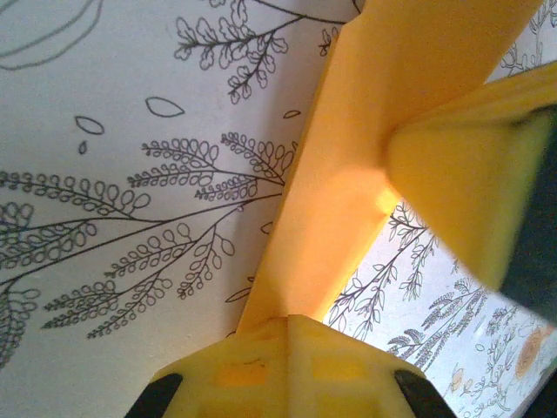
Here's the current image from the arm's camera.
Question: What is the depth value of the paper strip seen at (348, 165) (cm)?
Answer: 9.0 cm

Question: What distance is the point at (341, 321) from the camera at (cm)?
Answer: 10.9 cm

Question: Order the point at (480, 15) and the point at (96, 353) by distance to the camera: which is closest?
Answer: the point at (96, 353)

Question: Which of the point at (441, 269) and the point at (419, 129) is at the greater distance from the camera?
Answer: the point at (441, 269)

